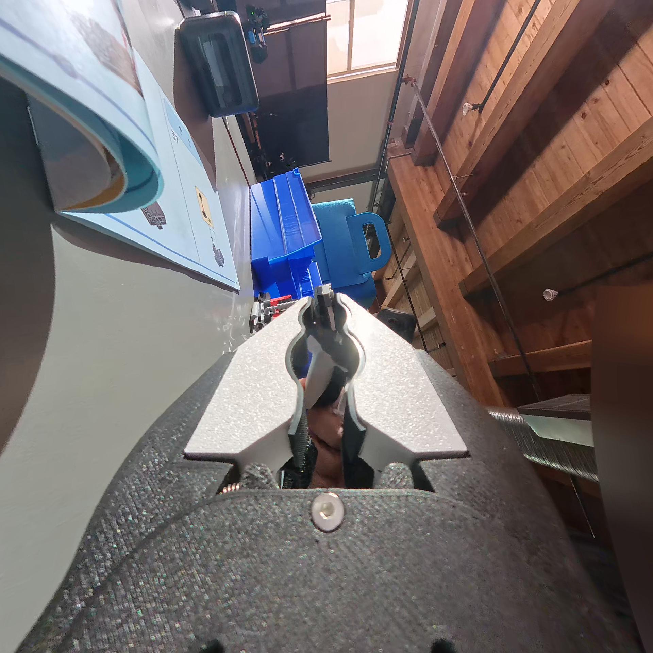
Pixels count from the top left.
what depth is the spot at (125,360) at
Reply in plain English.
=> Approximately 0.3ft.
How far from the camera would you say the spot at (580,104) is? Reply in plain English.
=> Roughly 7.4ft from the viewpoint.
what depth is the spot at (635,189) at
Reply in plain English.
=> 6.7ft.
